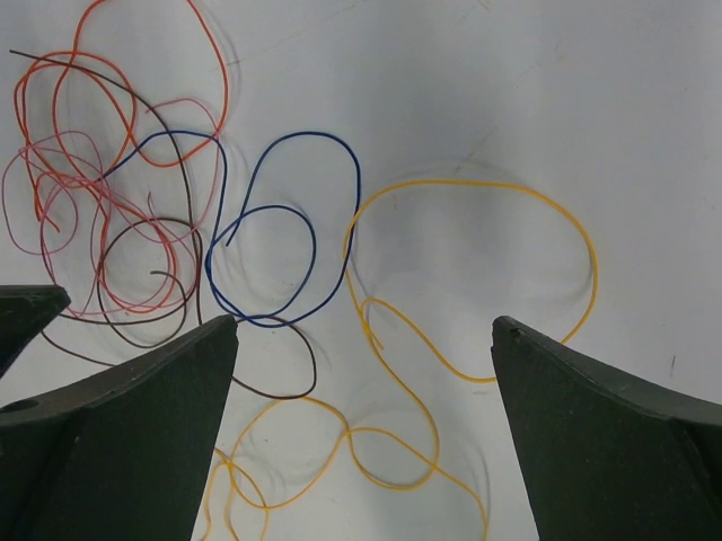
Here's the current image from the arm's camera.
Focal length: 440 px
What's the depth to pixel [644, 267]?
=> Somewhere near 9.0 in.
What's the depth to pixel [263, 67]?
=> Somewhere near 10.3 in.
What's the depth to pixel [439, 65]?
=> Somewhere near 9.2 in.
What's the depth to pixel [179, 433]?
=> Somewhere near 4.2 in.
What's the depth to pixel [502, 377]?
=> Somewhere near 5.4 in.
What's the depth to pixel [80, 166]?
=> Somewhere near 12.5 in.
